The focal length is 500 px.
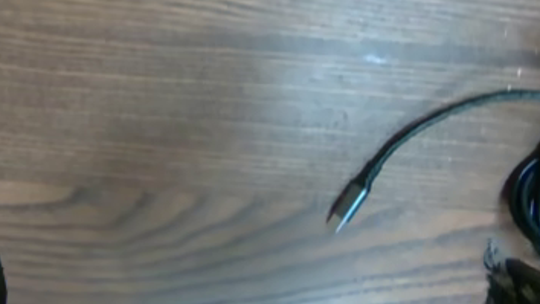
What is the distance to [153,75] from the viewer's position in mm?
273

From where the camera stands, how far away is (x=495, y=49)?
0.274 m

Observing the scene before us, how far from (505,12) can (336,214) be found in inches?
5.74

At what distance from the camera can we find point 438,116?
276mm

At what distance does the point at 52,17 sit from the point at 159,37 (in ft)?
0.202

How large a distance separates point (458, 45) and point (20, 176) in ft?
0.842

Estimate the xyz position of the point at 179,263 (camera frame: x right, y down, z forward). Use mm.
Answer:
(-51, 62, 285)

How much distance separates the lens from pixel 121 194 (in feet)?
0.920

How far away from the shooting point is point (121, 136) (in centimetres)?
27.7

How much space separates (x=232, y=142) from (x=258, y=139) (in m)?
0.015

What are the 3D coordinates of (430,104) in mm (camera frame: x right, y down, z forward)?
(89, -27, 277)

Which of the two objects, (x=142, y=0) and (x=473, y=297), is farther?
(x=473, y=297)

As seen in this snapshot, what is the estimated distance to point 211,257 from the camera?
0.285 meters

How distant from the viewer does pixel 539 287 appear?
84mm

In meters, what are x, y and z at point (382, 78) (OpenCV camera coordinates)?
(0.062, -0.041, 0.275)

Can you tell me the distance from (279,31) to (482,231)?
15.9 cm

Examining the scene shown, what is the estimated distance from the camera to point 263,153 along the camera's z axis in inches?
10.98

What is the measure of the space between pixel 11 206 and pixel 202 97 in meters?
0.126

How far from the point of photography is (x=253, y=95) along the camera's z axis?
0.275 metres
